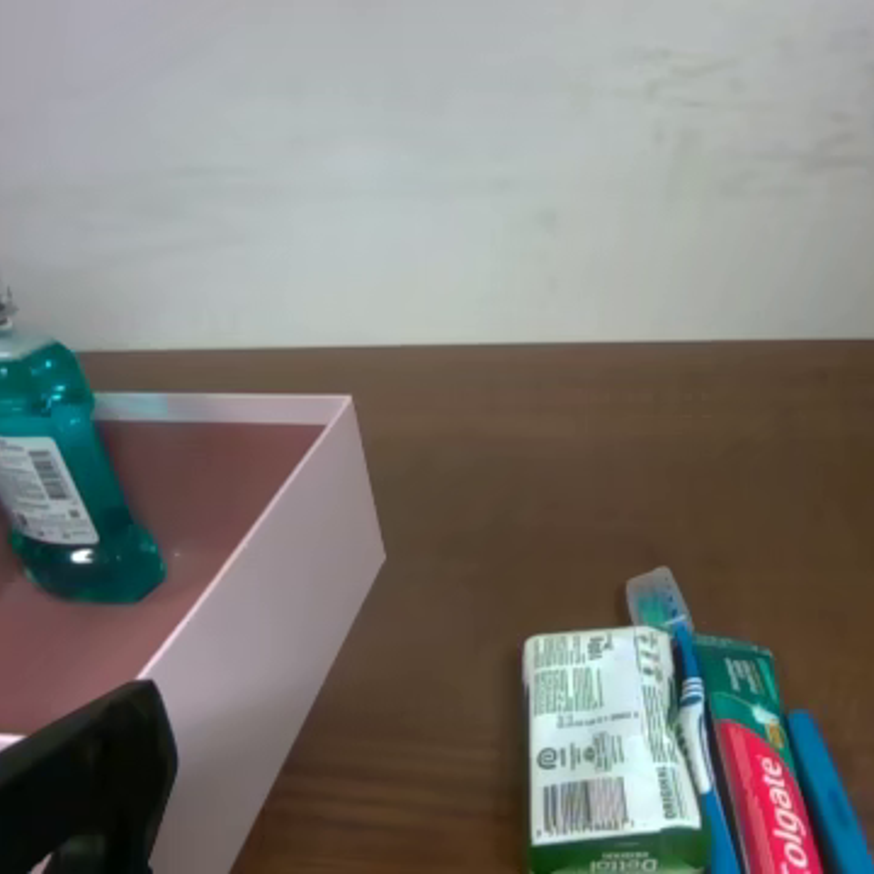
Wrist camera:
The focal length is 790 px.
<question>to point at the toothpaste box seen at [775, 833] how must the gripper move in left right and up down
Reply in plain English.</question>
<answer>It needs 0.069 m right and 0.141 m down.</answer>
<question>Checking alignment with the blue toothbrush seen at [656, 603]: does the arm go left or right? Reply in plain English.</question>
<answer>I'd say right.</answer>
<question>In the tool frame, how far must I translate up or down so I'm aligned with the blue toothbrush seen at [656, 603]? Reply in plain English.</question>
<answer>It's 0.139 m down in the gripper's frame.</answer>
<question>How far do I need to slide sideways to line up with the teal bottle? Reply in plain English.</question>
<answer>From here, 0.220 m left.</answer>
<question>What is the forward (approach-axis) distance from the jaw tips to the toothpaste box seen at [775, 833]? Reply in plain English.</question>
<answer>Approximately 0.097 m.</answer>
